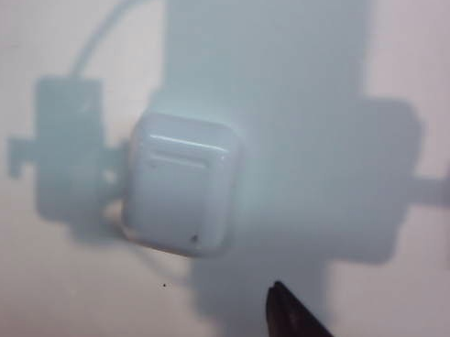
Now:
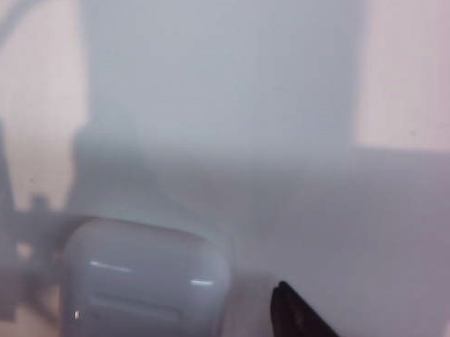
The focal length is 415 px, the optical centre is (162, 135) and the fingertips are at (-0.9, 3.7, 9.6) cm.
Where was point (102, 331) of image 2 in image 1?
[156, 176]
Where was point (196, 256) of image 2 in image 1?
[220, 135]
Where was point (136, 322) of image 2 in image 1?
[179, 169]
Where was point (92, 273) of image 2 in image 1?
[152, 141]
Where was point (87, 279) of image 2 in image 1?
[149, 144]
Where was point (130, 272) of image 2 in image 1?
[177, 141]
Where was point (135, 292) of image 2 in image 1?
[180, 149]
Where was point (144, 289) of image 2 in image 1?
[185, 148]
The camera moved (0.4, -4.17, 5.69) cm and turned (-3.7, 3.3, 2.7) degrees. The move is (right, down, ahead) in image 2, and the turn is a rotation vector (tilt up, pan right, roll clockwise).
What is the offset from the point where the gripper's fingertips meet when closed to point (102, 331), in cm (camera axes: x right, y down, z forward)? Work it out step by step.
Same point in image 1: (156, 176)
Lens distortion: small
Without the rotation = (156, 176) rotated by (3.7, -3.3, -2.7) degrees = (133, 150)
Parallax in y = 150 − 331 = -181 px
Pixels from centre = 150 − 135 = 15 px
Depth = (focal length × move down − pixels from centre × move ahead) / parallax = (415 × (-4.17) − 15 × 5.69) / (-181) = (-1730.55 − 85.35) / (-181) = -1815.9 / (-181) = 10.0 cm
Right of the camera = (x − centre x) × depth / focal length = (102 − 162) × 10.0 / 415 = -1.4 cm
Down from the camera = (y − centre y) × depth / focal length = (331 − 135) × 10.0 / 415 = 4.7 cm
From the fingertips = (right, down, depth) − fingertips = (-1.4, 4.7, 10.0) − (-0.9, 3.7, 9.6) = (-0.5, 1.0, 0.4) cm
Between the fingers? maybe
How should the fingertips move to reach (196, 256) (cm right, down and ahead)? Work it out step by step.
Same point in image 1: (220, 135)
Lens distortion: small
Without the rotation = (220, 135) rotated by (3.7, -3.3, -2.7) degrees = (195, 106)
Parallax in y = 106 − 256 = -150 px
Pixels from centre = 106 − 135 = -29 px
Depth = (focal length × move down − pixels from centre × move ahead) / parallax = (415 × (-4.17) − (-29) × 5.69) / (-150) = (-1730.55 − (-165.01)) / (-150) = -1565.54 / (-150) = 10.4 cm
Right of the camera = (x − centre x) × depth / focal length = (196 − 162) × 10.4 / 415 = 0.9 cm
Down from the camera = (y − centre y) × depth / focal length = (256 − 135) × 10.4 / 415 = 3.0 cm
From the fingertips = (right, down, depth) − fingertips = (0.9, 3.0, 10.4) − (-0.9, 3.7, 9.6) = (1.8, -0.7, 0.8) cm
Between the fingers? maybe
